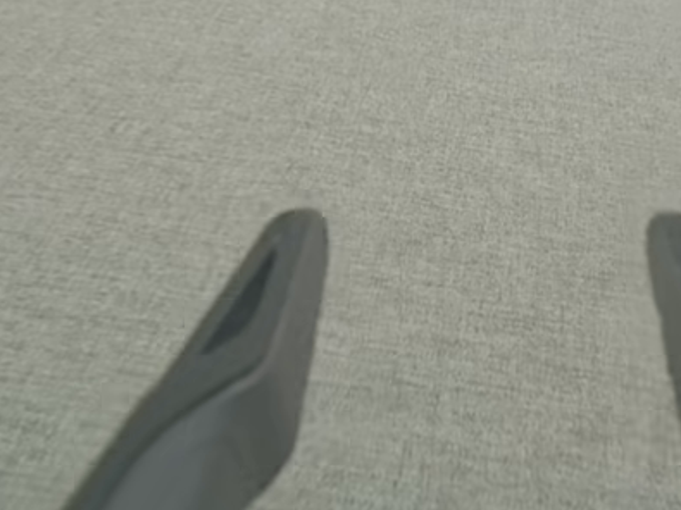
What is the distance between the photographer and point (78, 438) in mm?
180

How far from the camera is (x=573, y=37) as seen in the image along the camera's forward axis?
0.294 m

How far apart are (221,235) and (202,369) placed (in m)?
0.133

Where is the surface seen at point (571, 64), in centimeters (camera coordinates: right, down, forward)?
(7.9, -6.6, 28.0)

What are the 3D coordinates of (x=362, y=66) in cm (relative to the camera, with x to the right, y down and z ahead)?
(0.7, -6.1, 27.3)

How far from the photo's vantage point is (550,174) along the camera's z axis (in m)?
0.234

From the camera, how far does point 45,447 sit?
179 mm

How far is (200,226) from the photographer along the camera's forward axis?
0.719ft

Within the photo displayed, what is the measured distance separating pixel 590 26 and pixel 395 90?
0.092m

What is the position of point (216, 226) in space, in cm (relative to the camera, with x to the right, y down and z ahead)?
(-3.0, -0.7, 21.9)

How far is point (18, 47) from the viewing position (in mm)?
278

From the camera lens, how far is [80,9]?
297mm

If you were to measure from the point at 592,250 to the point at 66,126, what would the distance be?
5.80 inches

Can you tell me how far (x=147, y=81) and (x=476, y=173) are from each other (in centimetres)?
10.3

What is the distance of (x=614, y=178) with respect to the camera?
23.3 cm

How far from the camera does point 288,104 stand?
10.09 inches
